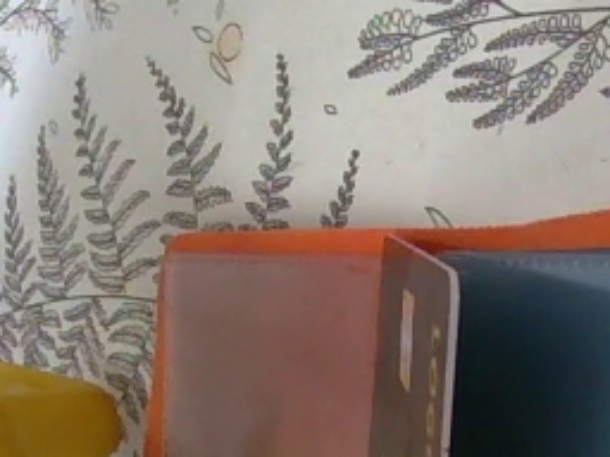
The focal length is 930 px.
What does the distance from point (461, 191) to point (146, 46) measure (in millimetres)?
95

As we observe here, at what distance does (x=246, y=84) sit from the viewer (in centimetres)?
17.8

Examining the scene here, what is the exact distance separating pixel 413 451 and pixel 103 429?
0.344 feet

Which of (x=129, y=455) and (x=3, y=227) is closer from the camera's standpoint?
(x=129, y=455)

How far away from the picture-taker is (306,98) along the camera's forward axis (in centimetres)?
16.4

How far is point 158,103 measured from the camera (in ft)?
0.655

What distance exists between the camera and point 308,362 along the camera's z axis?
14.3 cm

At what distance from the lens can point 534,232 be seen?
122 millimetres

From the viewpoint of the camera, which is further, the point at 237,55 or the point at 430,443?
the point at 237,55

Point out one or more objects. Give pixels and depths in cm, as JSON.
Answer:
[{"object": "black credit card", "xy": [420, 453], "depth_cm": 9.4}]

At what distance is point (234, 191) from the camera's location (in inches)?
6.93

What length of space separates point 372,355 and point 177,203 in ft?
0.236

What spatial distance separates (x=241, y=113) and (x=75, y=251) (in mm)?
63

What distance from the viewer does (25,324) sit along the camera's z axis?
0.763ft

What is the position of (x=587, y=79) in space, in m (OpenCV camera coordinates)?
(0.037, -0.020, 0.121)

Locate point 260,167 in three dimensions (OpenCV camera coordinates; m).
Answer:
(-0.007, -0.011, 0.171)

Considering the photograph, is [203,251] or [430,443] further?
[203,251]

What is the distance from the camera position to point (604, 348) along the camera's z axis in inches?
3.69
